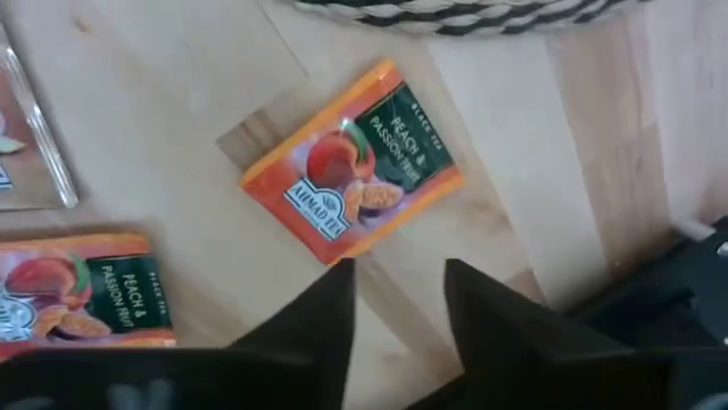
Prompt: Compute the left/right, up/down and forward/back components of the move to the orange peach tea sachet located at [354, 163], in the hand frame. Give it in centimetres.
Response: Left by 1.6 centimeters, up by 1.8 centimeters, forward by 5.7 centimeters.

